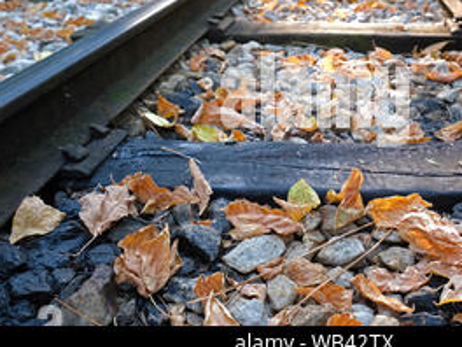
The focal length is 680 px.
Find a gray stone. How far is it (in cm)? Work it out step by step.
Pixel: (254, 253)
Edge pixels: (224, 262), (284, 242)
Size in pixels = sqrt((284 - 224)^2 + (262 - 242)^2) = 63 px
Physical size ≈ 7.4 cm
Depth = focal length * physical size / size in pixels = 680 * 7.4 / 63 = 79.9 cm
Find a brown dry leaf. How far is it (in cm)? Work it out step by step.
Pixel: (258, 219)
Edge pixels: (224, 214), (300, 226)
Size in pixels = sqrt((300 - 224)^2 + (226 - 214)^2) = 77 px
Physical size ≈ 9.5 cm
Depth = focal length * physical size / size in pixels = 680 * 9.5 / 77 = 83.9 cm
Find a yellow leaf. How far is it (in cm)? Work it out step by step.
Pixel: (147, 260)
Edge pixels: (133, 284), (167, 226)
Size in pixels = sqrt((167 - 133)^2 + (284 - 226)^2) = 67 px
Physical size ≈ 7.7 cm
Depth = focal length * physical size / size in pixels = 680 * 7.7 / 67 = 78.1 cm
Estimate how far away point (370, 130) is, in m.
1.13
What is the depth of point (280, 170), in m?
0.93
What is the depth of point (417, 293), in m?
0.75
